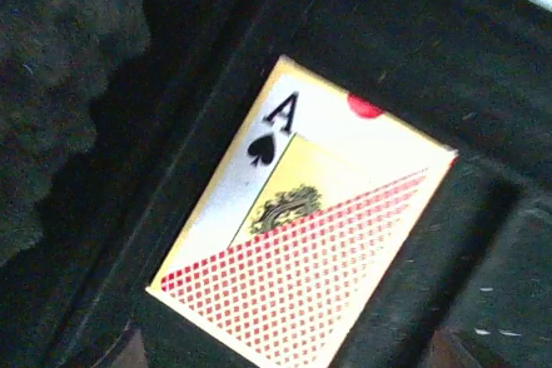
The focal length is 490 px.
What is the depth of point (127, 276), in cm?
15.6
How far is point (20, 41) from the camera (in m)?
0.097
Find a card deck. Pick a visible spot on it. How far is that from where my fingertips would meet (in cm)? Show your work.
Where the fingertips would meet: at (288, 360), depth ≈ 9.5 cm
Card deck: at (321, 187), depth ≈ 15.6 cm
Ahead = object depth - fingertip depth = 15.6 - 9.5 = 6.1 cm
Right of the fingertips ≈ 1.1 cm
Down from the fingertips ≈ -3.3 cm
Straight-line distance = √(ahead² + right² + down²) = √(6.1² + 1.1² + (-3.3)²) = 7.0 cm
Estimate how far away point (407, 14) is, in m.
0.171
